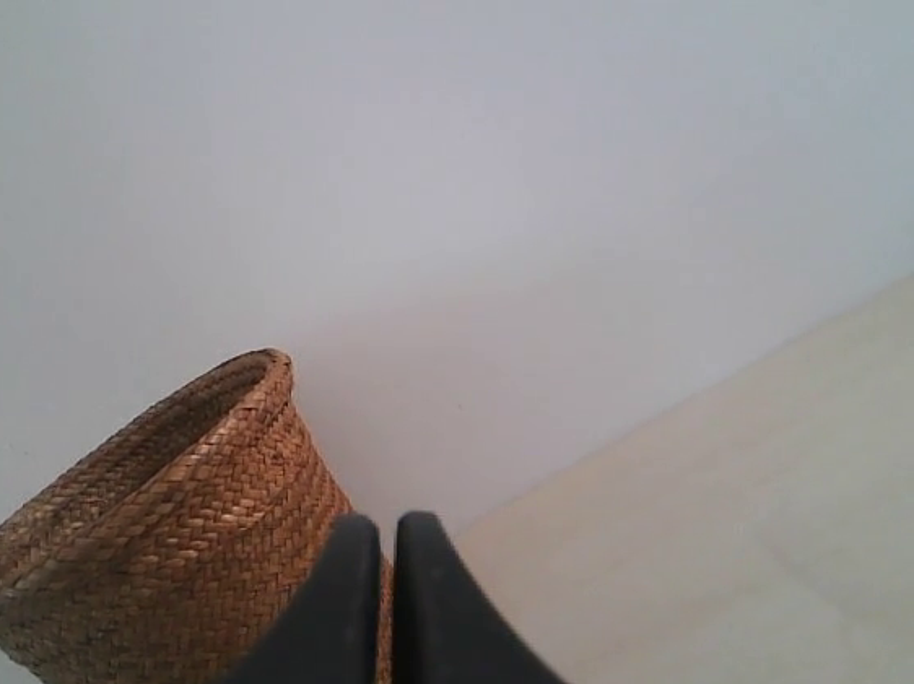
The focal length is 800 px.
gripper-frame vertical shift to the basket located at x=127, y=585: 18.7 cm down
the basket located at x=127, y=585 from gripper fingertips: 34.1 cm
